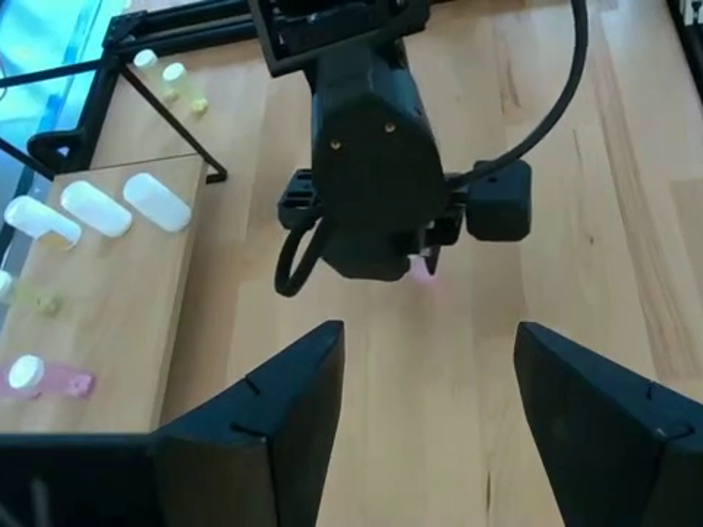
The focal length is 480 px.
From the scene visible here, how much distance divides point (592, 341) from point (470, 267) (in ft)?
0.40

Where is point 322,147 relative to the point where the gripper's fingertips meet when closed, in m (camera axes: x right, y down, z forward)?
(-0.030, -0.071, 0.100)

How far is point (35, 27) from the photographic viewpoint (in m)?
2.56

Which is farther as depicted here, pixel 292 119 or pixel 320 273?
pixel 292 119

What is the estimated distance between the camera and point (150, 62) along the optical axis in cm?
60.2

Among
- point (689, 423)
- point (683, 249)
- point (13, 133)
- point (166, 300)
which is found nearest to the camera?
point (689, 423)

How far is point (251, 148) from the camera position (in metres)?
0.58

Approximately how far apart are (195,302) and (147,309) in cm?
5.3

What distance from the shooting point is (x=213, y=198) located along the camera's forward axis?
0.56 m

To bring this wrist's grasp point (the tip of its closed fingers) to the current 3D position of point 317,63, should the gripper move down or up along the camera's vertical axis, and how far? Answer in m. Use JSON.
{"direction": "up", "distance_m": 0.114}

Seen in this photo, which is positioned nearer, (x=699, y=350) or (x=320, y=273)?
(x=699, y=350)

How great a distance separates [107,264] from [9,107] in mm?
2381

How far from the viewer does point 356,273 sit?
28.8cm

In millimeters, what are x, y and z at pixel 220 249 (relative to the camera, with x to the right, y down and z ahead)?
(-142, -15, 527)

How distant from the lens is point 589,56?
50.2 centimetres

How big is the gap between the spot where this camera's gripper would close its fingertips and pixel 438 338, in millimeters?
320

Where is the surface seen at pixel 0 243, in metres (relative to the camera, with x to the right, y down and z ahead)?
(-1.356, -0.076, 1.925)

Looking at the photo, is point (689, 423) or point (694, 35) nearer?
point (689, 423)

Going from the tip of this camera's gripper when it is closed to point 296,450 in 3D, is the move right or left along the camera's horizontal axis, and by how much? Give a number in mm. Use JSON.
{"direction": "left", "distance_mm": 27}

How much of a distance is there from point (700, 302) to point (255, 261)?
415mm

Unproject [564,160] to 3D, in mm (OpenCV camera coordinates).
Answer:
(213, -103, 458)

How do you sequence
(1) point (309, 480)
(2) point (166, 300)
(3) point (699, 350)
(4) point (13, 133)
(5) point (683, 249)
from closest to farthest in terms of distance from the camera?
(1) point (309, 480)
(3) point (699, 350)
(5) point (683, 249)
(2) point (166, 300)
(4) point (13, 133)

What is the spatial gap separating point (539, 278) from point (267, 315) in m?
0.26

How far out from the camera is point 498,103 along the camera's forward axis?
1.669 ft

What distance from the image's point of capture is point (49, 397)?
452 millimetres

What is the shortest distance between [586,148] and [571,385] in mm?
451

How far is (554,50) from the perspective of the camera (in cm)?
51.8
